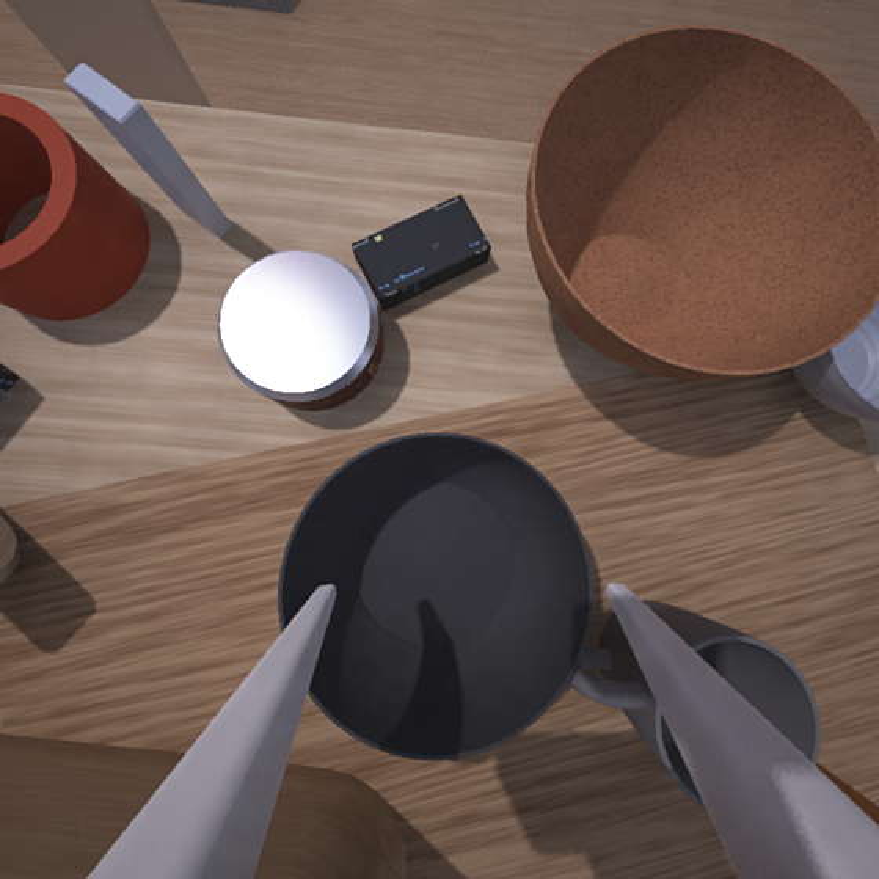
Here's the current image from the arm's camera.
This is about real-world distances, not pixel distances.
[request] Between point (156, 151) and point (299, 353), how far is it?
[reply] approximately 111 mm
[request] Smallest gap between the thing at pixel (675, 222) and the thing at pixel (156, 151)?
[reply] approximately 170 mm
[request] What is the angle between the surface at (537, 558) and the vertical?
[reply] approximately 35°
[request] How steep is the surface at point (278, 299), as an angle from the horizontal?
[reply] approximately 0°
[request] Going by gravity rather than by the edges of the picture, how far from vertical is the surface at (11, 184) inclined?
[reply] approximately 0°
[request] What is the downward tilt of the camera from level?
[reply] approximately 83°
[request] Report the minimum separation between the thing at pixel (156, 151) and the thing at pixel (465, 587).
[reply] approximately 172 mm
